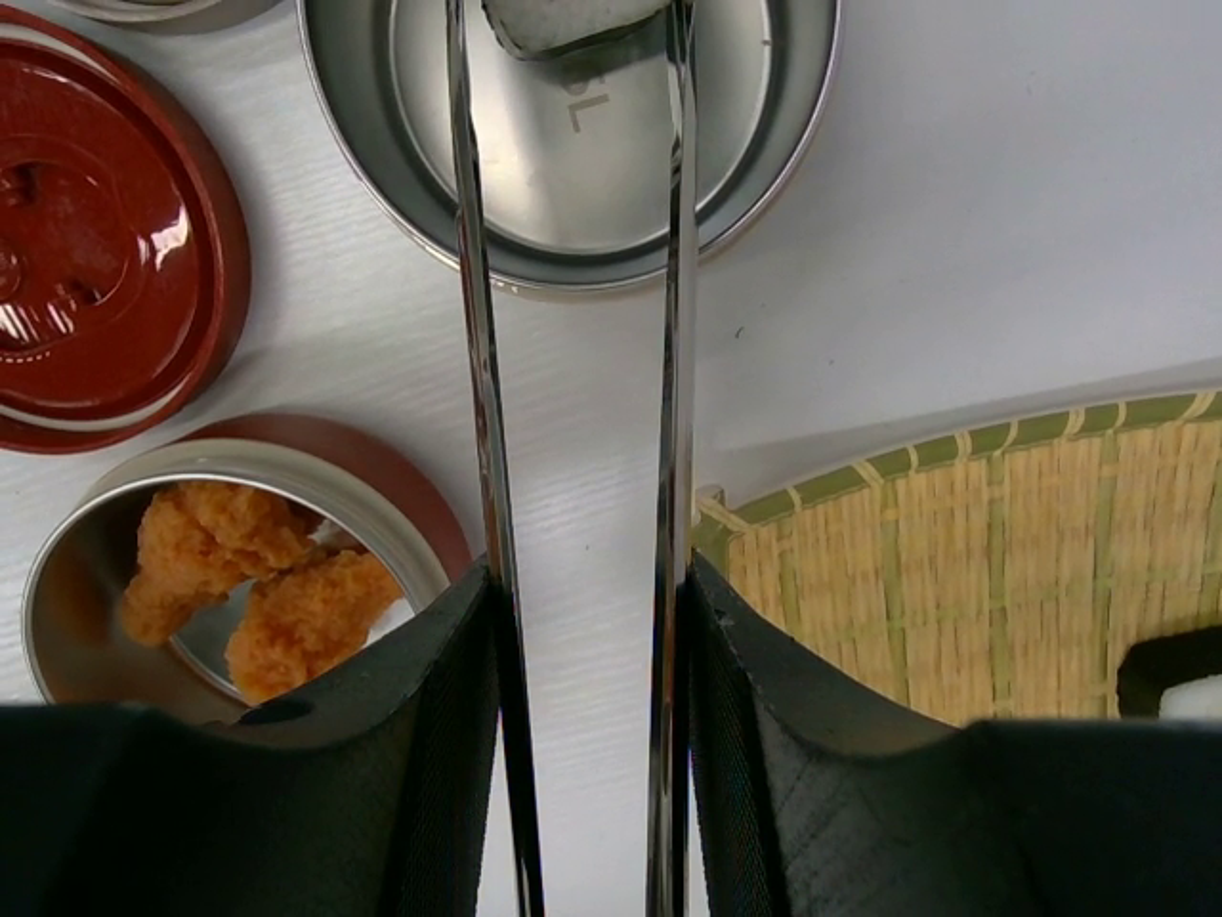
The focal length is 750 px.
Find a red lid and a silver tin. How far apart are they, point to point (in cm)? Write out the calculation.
Red lid: at (125, 256), depth ≈ 20.9 cm
Silver tin: at (575, 128), depth ≈ 20.4 cm
Difference across the image ≈ 13.2 cm
Depth difference = 20.9 − 20.4 = 0.5 cm
Total distance = √(difference across the image² + depth difference²) = √(13.2² + 0.5²) = 13.2 cm
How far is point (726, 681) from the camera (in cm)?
9.0
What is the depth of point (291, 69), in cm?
20.0
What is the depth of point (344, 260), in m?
0.216
